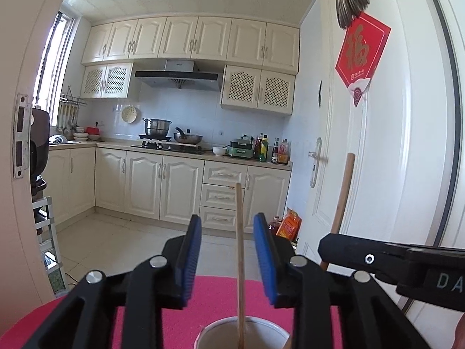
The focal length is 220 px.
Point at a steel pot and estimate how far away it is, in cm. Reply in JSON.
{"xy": [154, 127], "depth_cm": 220.1}
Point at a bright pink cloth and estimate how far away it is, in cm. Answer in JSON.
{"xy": [213, 301], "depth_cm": 30.2}
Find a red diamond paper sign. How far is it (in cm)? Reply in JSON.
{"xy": [366, 35], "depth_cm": 52.6}
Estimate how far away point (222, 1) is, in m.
1.67
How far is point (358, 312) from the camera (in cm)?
5.0
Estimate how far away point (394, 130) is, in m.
0.43
